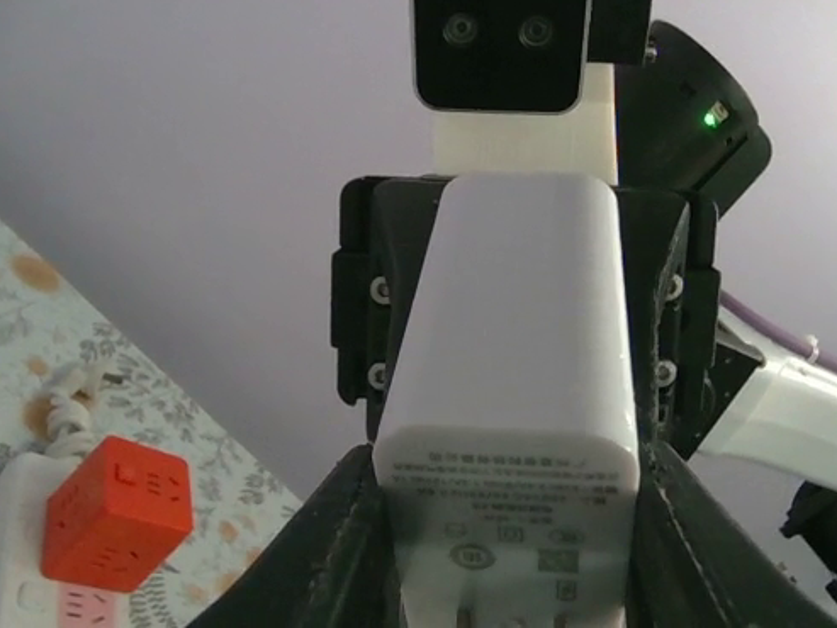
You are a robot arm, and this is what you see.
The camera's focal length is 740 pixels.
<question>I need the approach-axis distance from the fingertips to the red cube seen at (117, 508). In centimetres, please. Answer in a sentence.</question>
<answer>The forward offset of the red cube seen at (117, 508) from the gripper's fingertips along the tool axis is 23.0 cm.</answer>
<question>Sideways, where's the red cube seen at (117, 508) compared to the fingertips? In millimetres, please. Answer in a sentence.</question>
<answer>The horizontal offset in the image from the tool tip to the red cube seen at (117, 508) is 217 mm to the left.</answer>
